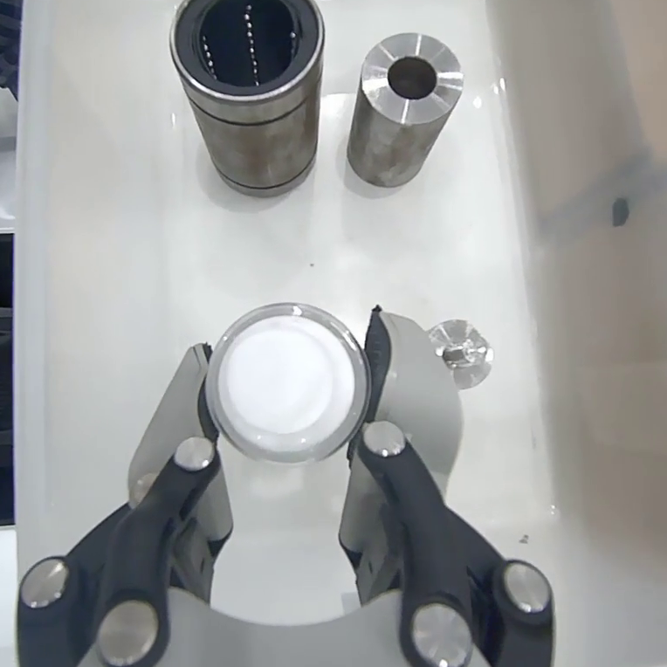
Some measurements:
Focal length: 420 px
(1) Grasp planning: width of the shorter steel cylinder at (412,80)? Tell me briefly.
Solution: 4 cm
